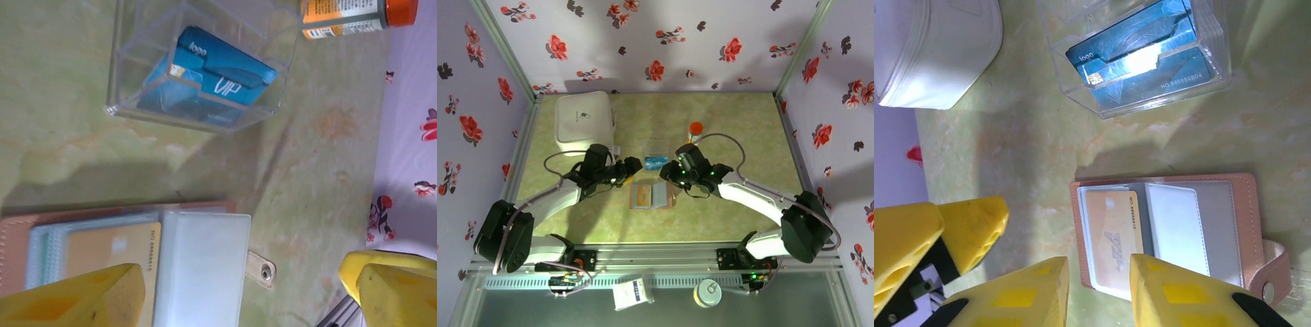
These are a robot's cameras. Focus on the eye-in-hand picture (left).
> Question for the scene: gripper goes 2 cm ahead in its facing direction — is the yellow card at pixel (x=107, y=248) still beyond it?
yes
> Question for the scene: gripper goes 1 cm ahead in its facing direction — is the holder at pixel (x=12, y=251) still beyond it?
yes
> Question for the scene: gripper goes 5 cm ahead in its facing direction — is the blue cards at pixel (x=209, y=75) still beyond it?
yes
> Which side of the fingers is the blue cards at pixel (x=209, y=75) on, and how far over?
left: 0.026 m
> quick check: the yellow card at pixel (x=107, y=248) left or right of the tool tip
left
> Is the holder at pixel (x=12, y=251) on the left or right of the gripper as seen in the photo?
left
